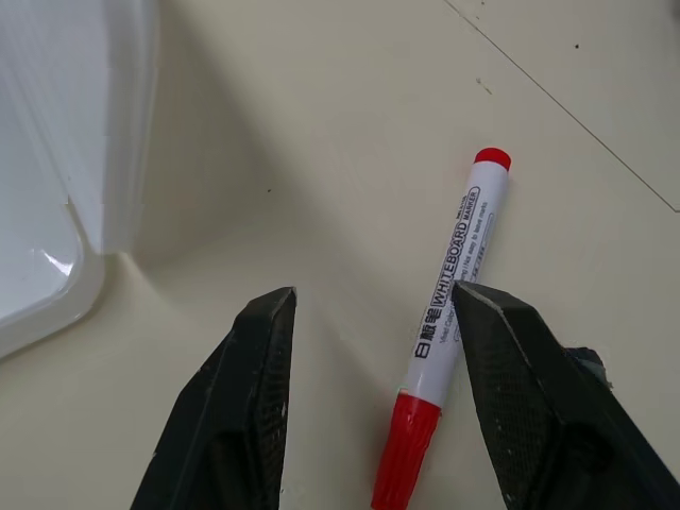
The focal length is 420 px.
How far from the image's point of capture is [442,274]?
5.84 inches

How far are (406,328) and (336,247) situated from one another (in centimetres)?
3.9

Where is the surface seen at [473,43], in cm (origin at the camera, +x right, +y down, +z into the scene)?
(7.5, -11.4, 22.4)

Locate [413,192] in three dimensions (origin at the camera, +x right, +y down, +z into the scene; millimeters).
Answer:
(32, -26, 173)

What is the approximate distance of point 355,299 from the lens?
150mm

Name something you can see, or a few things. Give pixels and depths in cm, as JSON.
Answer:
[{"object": "red marker", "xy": [446, 318], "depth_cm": 13.7}]

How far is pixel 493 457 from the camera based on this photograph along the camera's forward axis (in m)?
0.08

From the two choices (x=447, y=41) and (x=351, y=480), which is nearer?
(x=351, y=480)

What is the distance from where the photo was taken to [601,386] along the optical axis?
62 millimetres

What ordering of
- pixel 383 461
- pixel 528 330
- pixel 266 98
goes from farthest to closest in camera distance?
pixel 266 98
pixel 383 461
pixel 528 330

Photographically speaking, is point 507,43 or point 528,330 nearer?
point 528,330

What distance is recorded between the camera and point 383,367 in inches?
5.62

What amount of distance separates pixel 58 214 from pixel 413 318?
13.1cm

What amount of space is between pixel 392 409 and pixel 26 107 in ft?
0.58

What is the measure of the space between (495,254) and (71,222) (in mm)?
163

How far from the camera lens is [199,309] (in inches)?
5.59

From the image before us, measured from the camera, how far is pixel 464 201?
0.16 meters

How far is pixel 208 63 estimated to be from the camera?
181mm
